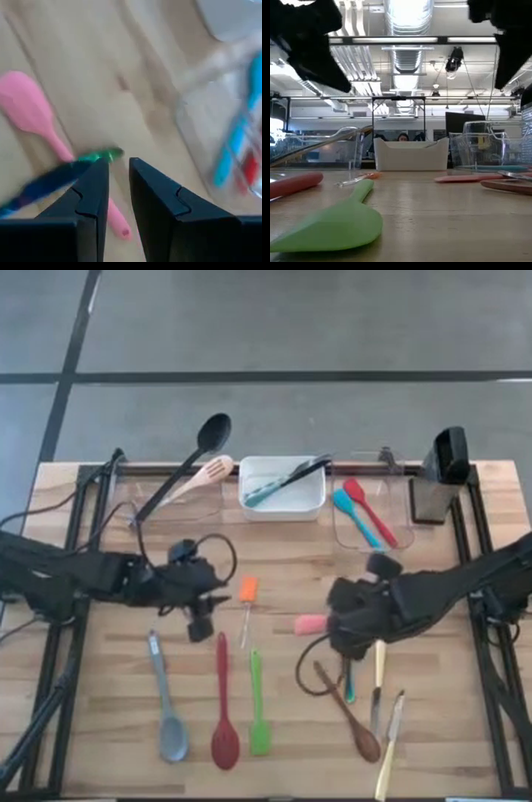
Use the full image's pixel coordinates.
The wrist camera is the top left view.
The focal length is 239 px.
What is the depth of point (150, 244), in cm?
8.1
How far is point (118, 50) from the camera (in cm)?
26.9
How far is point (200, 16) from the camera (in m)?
0.309
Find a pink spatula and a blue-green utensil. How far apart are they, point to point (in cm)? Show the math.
Pink spatula: at (25, 109), depth ≈ 22.8 cm
Blue-green utensil: at (47, 187), depth ≈ 22.3 cm
Difference in the image plane ≈ 7.7 cm
Depth difference = 22.8 − 22.3 = 0.5 cm
Distance = √(difference in the image plane² + depth difference²) = √(7.7² + 0.5²) = 7.7 cm
